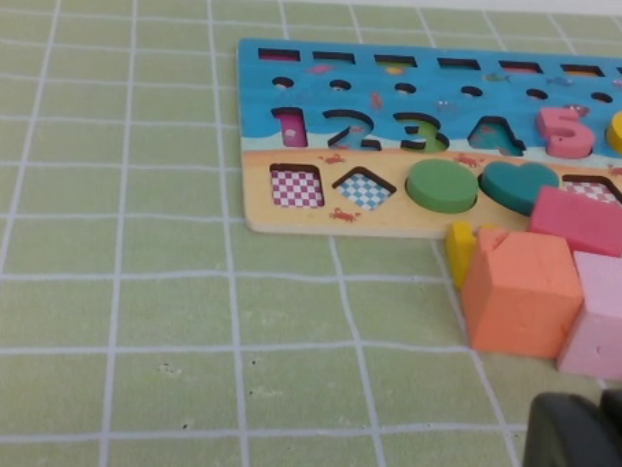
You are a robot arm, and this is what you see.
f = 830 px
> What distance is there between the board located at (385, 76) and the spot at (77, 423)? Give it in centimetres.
26.9 centimetres
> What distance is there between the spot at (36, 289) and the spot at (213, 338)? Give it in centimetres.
6.9 centimetres
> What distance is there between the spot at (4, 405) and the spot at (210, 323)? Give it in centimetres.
7.5 centimetres
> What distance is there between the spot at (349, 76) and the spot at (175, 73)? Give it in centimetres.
9.3 centimetres
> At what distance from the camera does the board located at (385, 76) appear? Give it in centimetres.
45.6 centimetres
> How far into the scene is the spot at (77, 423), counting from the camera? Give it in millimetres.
260 millimetres
